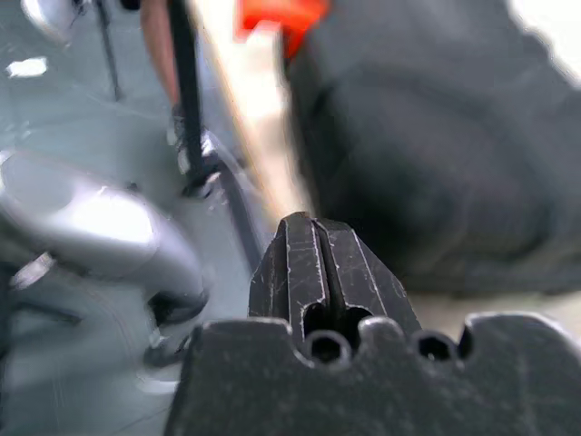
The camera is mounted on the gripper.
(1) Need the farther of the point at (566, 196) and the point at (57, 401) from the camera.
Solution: point at (57, 401)
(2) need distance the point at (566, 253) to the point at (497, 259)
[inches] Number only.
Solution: 1.0
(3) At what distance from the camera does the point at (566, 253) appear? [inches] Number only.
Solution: 5.1
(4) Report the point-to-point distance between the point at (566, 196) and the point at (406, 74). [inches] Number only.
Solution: 2.8
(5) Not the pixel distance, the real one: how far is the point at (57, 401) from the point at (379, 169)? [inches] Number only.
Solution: 37.9
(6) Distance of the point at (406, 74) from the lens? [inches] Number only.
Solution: 5.6
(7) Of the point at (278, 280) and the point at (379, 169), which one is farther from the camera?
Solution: point at (379, 169)
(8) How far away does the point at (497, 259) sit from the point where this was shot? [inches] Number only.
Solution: 5.1
